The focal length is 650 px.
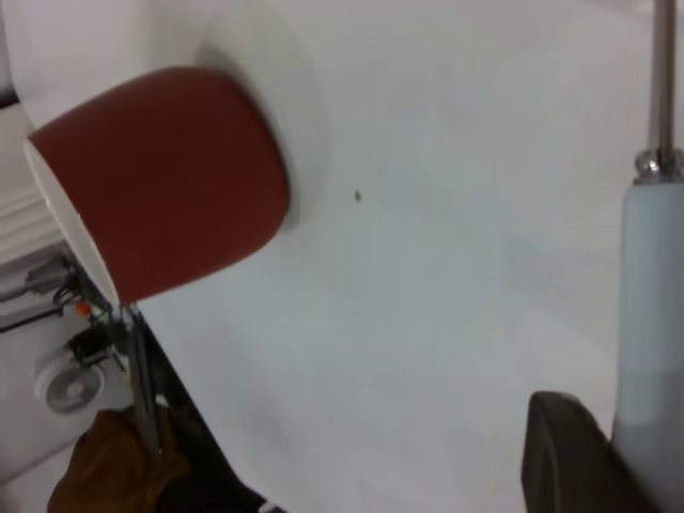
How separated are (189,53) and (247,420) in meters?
0.415

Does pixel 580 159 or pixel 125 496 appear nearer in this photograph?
pixel 580 159

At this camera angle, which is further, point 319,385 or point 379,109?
point 319,385

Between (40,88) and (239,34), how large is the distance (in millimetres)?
504

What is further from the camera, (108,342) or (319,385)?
(108,342)

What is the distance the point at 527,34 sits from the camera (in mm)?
151

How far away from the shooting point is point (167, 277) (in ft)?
0.903

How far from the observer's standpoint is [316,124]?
9.81 inches

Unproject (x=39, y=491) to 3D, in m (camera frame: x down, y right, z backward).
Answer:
(1.058, -1.387, -3.052)

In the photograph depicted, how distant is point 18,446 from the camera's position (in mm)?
2919

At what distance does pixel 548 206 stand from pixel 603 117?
1.25 inches

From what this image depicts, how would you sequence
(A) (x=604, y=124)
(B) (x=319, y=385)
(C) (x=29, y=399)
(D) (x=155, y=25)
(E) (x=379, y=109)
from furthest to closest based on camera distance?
(C) (x=29, y=399) → (B) (x=319, y=385) → (D) (x=155, y=25) → (E) (x=379, y=109) → (A) (x=604, y=124)

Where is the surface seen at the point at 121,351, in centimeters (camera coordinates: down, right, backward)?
(29.1, -72.2, -218.7)

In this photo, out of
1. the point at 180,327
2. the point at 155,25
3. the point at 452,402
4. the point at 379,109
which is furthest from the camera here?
the point at 180,327

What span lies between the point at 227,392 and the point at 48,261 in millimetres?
1863

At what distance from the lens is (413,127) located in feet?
0.663

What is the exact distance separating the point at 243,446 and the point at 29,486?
278.6cm

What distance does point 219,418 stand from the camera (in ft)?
2.546

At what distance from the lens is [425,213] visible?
219mm

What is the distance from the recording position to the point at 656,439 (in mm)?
113

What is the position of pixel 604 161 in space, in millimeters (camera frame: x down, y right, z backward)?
(-24, 61, -151)

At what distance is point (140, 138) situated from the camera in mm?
256

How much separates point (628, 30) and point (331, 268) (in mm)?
189
